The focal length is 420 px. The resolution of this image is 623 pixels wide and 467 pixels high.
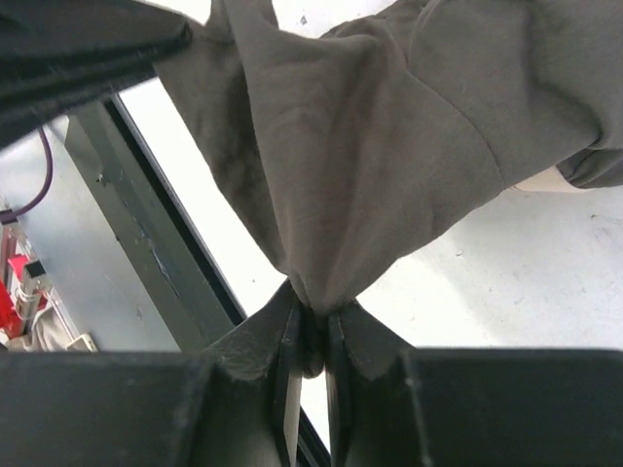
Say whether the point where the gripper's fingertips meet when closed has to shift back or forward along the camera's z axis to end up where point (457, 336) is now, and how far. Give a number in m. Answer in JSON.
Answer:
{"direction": "forward", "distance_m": 0.102}

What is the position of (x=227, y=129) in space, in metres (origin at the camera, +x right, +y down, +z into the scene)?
(-0.027, -0.033, 0.135)

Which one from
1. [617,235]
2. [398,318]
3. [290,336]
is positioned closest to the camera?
[290,336]

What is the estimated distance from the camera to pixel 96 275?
0.638m

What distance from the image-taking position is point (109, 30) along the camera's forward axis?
0.114 metres

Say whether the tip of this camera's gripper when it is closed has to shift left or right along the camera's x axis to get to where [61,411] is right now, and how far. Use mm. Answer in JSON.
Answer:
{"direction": "left", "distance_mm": 19}

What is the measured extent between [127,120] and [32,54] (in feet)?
1.209

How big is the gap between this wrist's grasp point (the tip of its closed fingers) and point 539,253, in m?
0.125

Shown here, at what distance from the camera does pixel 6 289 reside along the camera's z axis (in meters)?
0.993

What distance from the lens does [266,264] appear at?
35.4 cm

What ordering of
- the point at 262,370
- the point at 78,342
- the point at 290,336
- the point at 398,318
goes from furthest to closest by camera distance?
the point at 78,342
the point at 398,318
the point at 290,336
the point at 262,370

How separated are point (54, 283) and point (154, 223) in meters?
0.499

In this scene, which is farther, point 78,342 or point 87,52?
point 78,342

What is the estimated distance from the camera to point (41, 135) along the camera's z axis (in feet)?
1.923

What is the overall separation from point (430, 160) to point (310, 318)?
0.057m

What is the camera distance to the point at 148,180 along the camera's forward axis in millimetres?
445

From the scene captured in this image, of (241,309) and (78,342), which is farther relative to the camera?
(78,342)

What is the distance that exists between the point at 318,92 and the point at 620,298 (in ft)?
0.552

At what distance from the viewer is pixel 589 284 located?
194 mm

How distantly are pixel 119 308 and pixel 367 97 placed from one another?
58.8 centimetres

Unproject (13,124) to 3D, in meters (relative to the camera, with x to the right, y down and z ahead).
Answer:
(-0.079, -0.029, 0.113)

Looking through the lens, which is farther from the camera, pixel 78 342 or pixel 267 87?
pixel 78 342

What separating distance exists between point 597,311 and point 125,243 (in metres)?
0.491

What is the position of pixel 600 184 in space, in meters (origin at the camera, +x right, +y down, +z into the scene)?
(0.120, -0.020, 0.172)

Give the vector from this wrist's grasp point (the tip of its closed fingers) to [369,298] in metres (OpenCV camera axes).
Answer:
(0.039, 0.026, 0.139)

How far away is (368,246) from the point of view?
0.118 m

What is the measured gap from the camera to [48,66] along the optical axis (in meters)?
0.107
